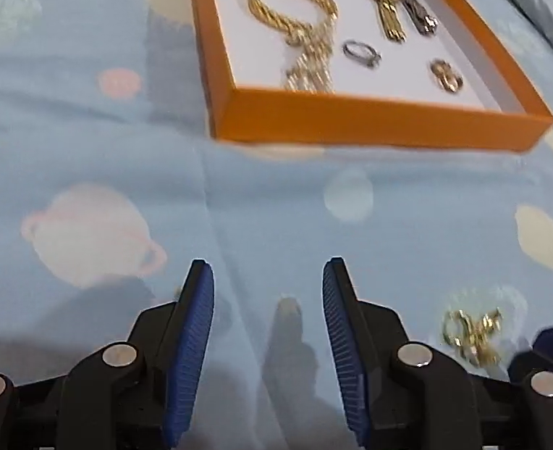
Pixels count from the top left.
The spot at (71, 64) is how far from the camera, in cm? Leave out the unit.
18.2
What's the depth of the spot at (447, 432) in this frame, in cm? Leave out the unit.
6.4
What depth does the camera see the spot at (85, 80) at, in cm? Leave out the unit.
18.1
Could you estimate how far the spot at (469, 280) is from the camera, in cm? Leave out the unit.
18.9
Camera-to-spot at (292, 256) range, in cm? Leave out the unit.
17.0
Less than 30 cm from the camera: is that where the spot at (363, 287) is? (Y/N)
Y
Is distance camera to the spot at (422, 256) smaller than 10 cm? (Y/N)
N
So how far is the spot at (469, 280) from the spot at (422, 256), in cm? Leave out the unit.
2.7
